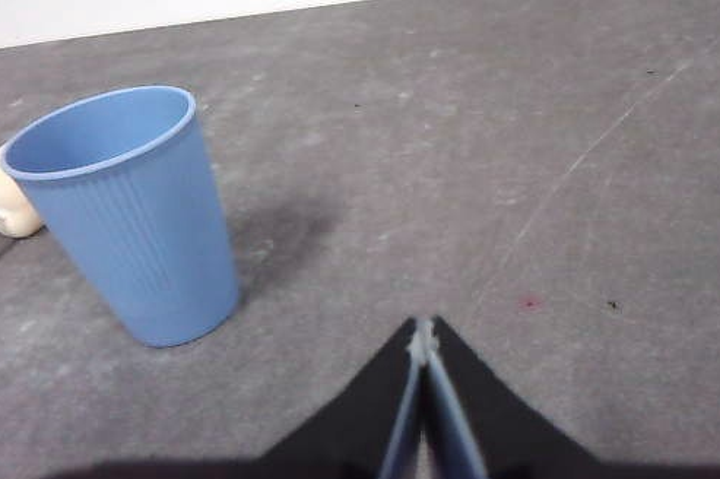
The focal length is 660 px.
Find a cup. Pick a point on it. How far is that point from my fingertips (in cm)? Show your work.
Where the fingertips would meet: pixel (424, 333), depth ≈ 13.4 cm
Cup: pixel (129, 215), depth ≈ 25.4 cm
Forward = object depth − fingertip depth = 25.4 − 13.4 = 12.0 cm
Right of the fingertips ≈ -11.4 cm
Down from the fingertips ≈ -2.3 cm
Total distance = √(forward² + right² + down²) = √(12.0² + (-11.4)² + (-2.3)²) = 16.7 cm
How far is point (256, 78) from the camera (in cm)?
60.1
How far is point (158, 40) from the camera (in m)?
0.744
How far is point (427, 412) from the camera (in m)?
0.117
